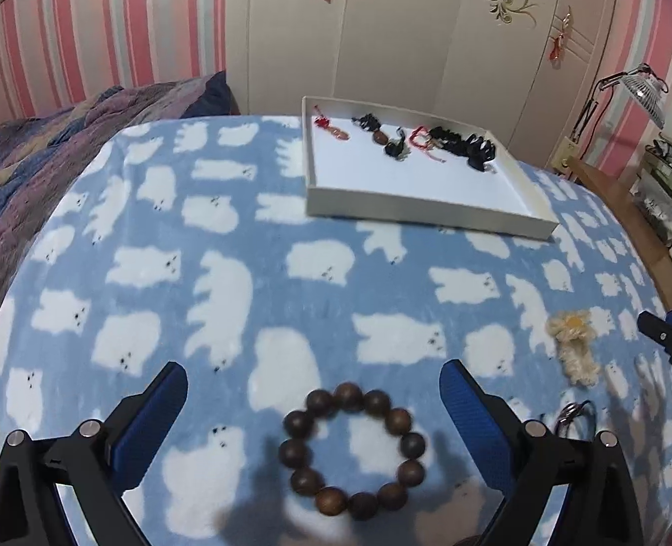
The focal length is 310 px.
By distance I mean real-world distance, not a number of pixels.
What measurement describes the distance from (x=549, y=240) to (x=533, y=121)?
3.601 feet

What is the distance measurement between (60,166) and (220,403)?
987 millimetres

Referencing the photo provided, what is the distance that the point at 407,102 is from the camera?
1.03 m

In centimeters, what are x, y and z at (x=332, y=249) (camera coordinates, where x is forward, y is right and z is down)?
(27.4, -0.3, -2.1)

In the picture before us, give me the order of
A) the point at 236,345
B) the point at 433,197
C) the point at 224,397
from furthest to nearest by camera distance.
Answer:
the point at 433,197, the point at 236,345, the point at 224,397

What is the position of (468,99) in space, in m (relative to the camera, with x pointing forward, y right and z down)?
(1.003, 0.541, -0.688)

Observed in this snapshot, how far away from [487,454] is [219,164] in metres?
0.36

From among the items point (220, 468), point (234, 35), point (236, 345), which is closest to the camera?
point (220, 468)

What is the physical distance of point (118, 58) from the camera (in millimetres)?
1090

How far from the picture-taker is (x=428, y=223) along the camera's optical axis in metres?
0.31

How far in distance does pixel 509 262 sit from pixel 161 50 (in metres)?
1.85

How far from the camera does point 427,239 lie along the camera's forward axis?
0.993 ft

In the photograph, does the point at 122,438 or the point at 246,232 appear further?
the point at 246,232

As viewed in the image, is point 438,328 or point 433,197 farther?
point 433,197

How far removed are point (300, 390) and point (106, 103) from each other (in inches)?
53.99

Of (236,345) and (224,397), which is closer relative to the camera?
(224,397)

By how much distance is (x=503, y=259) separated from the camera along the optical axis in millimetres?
308

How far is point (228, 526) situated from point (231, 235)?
0.23m

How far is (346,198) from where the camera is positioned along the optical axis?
0.28 metres

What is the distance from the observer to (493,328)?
250 millimetres

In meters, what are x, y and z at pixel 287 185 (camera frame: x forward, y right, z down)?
(0.317, -0.051, -0.093)

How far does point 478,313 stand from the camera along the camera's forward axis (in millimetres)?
257

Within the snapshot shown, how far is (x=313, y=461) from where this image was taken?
166mm
